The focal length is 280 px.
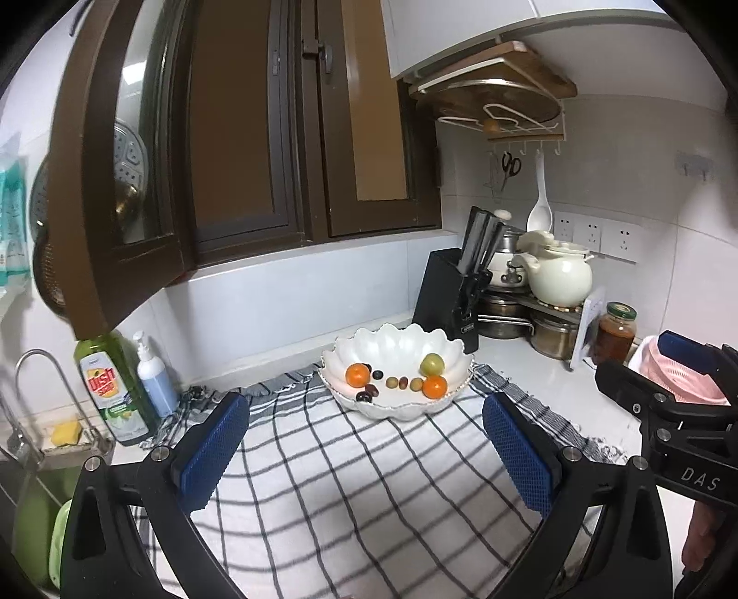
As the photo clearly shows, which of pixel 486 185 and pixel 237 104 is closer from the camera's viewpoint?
pixel 237 104

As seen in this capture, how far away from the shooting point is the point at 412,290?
2.410ft

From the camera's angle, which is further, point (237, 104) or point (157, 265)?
point (237, 104)

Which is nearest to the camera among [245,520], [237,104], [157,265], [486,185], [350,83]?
[245,520]

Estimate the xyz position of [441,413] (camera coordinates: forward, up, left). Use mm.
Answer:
(452, -171, -130)

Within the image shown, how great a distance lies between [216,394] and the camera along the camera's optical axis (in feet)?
1.618

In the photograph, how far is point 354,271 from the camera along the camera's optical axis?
0.630 m

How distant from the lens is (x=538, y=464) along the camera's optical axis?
0.063 metres

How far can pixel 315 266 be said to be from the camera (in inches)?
22.92

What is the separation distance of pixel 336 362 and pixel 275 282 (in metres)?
0.202

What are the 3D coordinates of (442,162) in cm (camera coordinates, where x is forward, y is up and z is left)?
(71.7, 43.6, -22.4)

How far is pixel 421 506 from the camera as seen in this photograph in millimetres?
289

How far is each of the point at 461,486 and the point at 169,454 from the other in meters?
0.359

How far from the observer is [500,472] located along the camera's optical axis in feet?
1.040

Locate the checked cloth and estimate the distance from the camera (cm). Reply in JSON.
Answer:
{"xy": [351, 484], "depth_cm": 33.2}

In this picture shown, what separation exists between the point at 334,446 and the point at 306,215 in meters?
0.497

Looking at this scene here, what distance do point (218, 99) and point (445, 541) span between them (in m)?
0.930

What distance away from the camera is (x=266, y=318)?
562 mm
